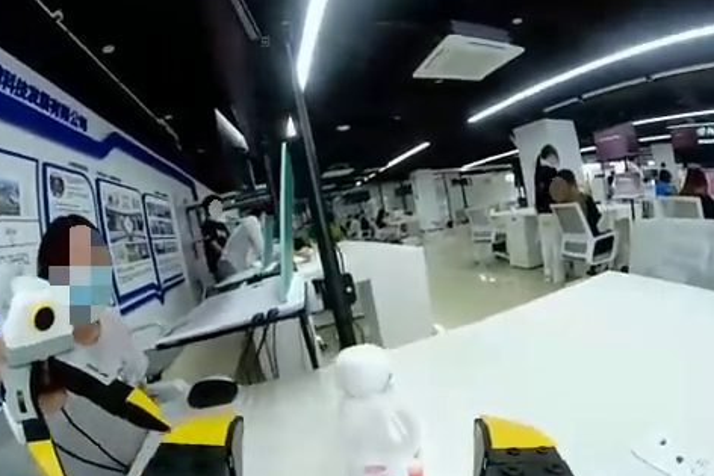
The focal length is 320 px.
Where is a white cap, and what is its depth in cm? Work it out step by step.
Pixel: (362, 366)
Edges: (336, 374), (390, 367)
Size in the image = √((390 - 336)² + (374 - 367)²) = 54 px
Physical size ≈ 3.3 cm
Depth = focal length × physical size / size in the image = 320 × 3.3 / 54 = 19.6 cm
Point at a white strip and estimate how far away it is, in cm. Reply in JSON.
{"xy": [527, 94], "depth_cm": 343.4}
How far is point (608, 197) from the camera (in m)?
2.54
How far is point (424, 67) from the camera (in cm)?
269.4
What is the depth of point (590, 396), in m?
0.30
